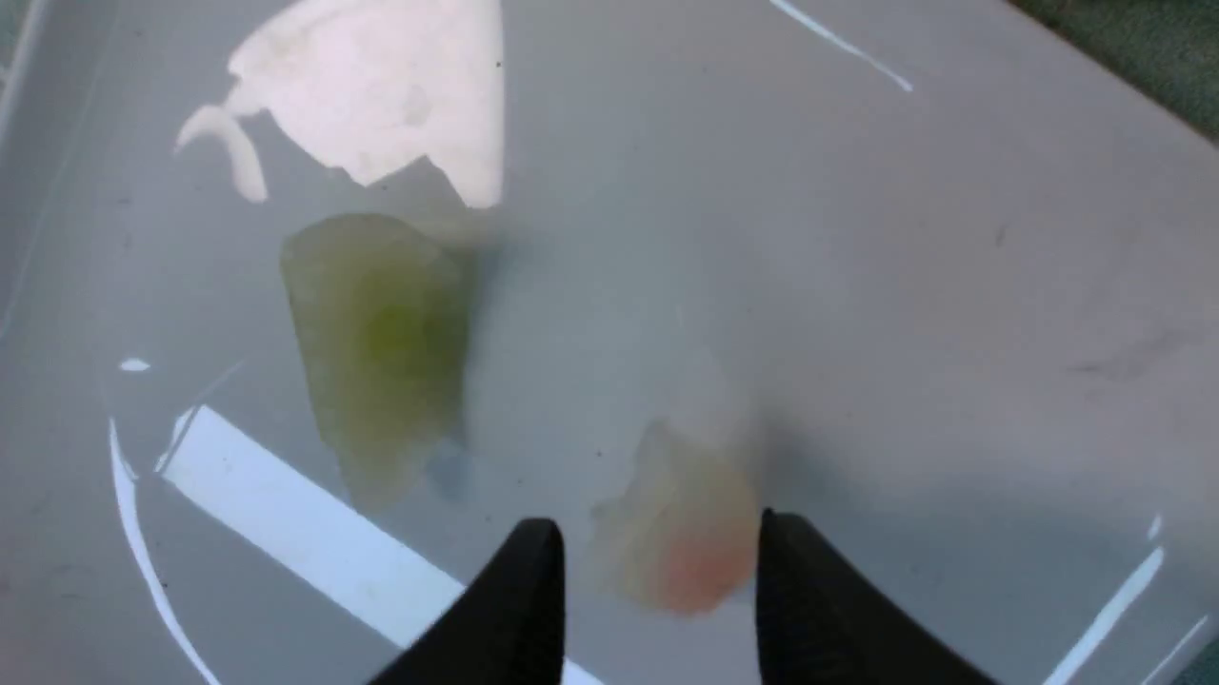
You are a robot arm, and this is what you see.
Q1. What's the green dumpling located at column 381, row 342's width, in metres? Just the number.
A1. 0.037

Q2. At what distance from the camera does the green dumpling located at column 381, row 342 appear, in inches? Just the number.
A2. 7.0

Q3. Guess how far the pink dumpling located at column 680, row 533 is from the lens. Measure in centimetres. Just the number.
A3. 17.6

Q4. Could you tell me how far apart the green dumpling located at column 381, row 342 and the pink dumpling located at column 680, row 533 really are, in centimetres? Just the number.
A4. 7.3

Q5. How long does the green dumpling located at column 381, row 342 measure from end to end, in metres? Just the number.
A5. 0.055

